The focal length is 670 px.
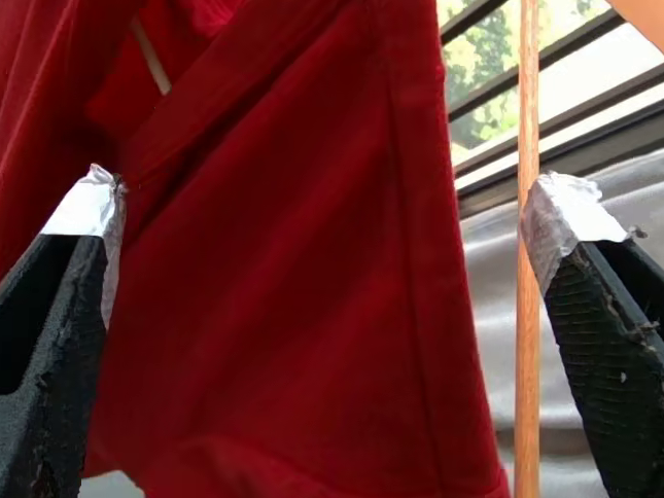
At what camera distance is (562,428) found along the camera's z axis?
18.69 inches

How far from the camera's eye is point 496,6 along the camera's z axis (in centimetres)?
81.7

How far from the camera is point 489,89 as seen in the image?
3.129 ft

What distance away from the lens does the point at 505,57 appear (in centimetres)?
92.0

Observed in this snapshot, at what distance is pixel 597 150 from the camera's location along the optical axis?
100.0cm

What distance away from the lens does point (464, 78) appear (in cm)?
94.8

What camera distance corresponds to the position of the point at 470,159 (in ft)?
3.726
